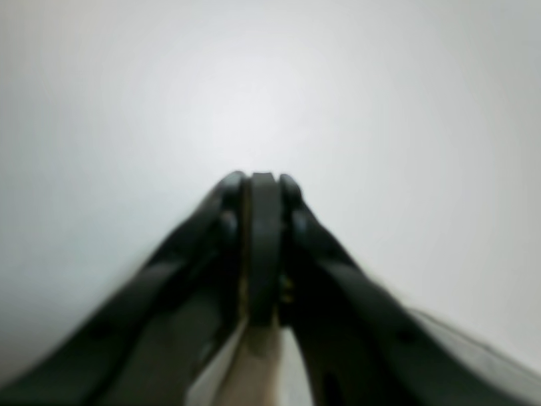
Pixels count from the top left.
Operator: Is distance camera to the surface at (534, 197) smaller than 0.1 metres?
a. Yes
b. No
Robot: b
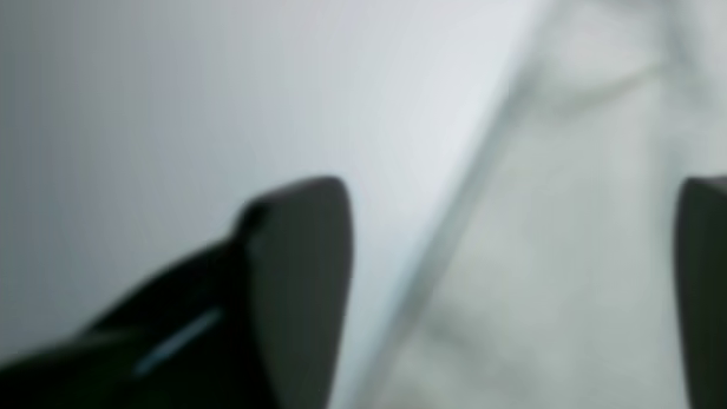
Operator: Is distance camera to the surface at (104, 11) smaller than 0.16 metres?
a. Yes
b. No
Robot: b
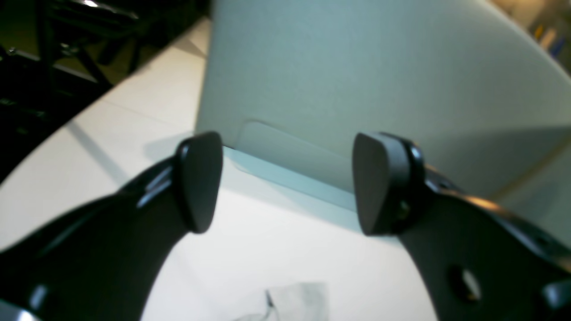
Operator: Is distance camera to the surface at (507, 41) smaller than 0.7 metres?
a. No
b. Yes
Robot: b
